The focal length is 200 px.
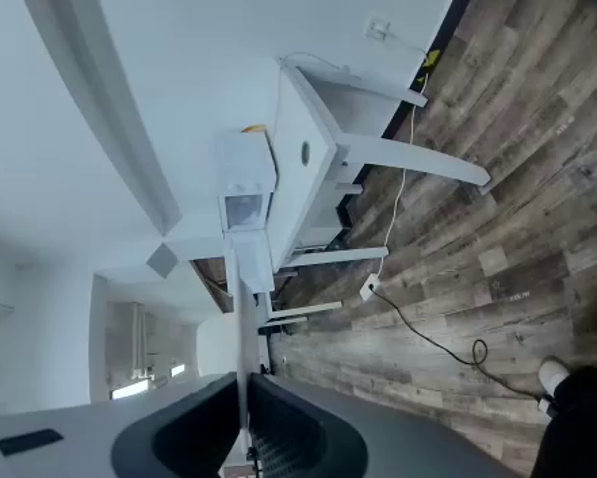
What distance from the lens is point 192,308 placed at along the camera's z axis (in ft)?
12.034

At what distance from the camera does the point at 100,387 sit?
0.826m

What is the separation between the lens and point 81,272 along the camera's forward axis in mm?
1042

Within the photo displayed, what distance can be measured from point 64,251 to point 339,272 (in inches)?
95.79

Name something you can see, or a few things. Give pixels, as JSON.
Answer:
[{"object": "plate", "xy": [241, 318]}]

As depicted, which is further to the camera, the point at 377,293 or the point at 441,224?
the point at 377,293

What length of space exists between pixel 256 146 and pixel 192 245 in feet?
3.137

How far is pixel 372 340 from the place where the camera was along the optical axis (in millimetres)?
1450

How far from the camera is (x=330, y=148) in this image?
0.449 m

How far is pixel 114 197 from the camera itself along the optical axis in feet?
2.686

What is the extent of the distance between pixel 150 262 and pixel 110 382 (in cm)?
247.5

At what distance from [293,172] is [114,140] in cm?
84.5

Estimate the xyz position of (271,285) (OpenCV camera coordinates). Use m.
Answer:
(-0.139, 0.242, 1.052)

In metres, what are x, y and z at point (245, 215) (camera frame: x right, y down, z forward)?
(-0.293, -0.135, 1.132)

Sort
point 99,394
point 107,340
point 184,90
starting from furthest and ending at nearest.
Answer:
1. point 107,340
2. point 99,394
3. point 184,90

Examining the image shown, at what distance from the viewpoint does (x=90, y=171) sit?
634 mm

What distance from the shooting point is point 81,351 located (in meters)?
0.808

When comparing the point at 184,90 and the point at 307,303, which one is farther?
the point at 307,303
